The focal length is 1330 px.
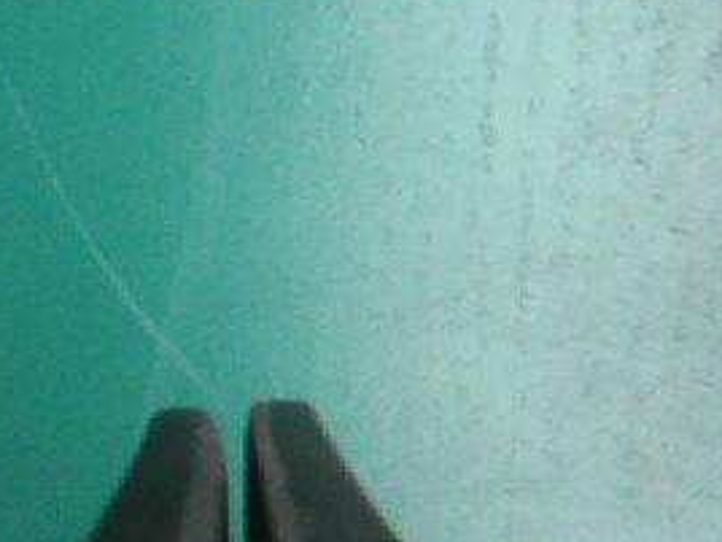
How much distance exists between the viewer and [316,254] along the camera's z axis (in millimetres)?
322

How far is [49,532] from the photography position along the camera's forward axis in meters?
0.309

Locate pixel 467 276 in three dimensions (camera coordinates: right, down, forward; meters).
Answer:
(0.025, 0.001, 0.323)

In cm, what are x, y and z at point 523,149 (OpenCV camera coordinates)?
(3.9, -3.0, 32.9)

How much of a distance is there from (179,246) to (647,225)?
0.367 feet

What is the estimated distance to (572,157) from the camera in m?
0.329

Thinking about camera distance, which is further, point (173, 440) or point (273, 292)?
point (273, 292)

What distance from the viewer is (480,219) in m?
0.325

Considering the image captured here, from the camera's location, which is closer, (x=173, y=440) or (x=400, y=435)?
(x=173, y=440)

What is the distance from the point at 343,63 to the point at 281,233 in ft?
0.151

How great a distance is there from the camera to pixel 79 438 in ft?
1.025

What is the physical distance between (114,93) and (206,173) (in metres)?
0.032

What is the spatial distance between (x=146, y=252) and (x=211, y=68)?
0.049 metres

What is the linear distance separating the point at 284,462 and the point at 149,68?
239mm

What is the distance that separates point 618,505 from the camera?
31.5 centimetres

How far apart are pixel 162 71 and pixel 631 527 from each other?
0.153 metres

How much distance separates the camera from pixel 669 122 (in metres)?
0.331

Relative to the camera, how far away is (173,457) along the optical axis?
4.11 inches

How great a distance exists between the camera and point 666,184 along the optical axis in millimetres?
328

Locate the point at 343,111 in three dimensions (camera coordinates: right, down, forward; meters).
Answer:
(-0.004, -0.039, 0.329)

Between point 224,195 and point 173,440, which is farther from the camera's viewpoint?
point 224,195
